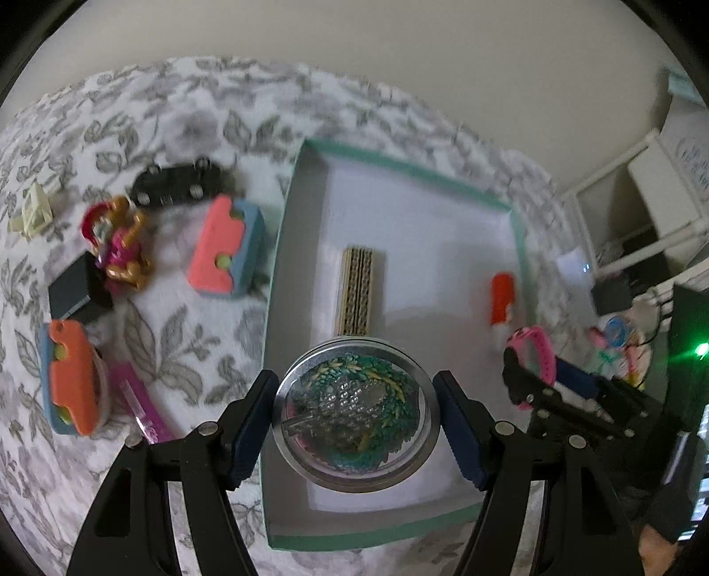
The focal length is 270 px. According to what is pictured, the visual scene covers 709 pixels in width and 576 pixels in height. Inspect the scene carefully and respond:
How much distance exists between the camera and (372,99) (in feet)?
0.876

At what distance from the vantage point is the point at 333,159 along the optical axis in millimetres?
206

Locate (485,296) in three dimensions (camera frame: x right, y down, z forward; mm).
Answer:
(124, -8, 234)

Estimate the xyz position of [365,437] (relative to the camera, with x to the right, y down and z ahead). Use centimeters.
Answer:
(0.5, 5.1, 9.6)

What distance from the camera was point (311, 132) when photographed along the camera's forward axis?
22.2 centimetres

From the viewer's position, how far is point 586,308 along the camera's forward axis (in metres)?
0.283

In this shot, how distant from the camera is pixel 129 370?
127 mm

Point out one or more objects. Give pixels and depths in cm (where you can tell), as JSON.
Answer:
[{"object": "round tin", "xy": [357, 412], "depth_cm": 9.8}, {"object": "flowered bedspread", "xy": [186, 310], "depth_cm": 15.8}, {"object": "green-rimmed white box", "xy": [284, 248]}]

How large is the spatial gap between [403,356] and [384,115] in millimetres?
295

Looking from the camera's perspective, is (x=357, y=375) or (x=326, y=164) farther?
(x=326, y=164)

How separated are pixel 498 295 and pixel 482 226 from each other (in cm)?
8.1

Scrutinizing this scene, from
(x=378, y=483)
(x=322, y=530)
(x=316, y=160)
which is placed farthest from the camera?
(x=316, y=160)

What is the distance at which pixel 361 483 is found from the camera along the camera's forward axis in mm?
91

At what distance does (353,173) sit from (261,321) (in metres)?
0.148

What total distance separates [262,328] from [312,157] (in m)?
0.143

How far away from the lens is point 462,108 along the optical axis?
0.310 meters

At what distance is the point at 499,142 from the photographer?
0.342 meters

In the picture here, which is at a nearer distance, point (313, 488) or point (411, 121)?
point (313, 488)
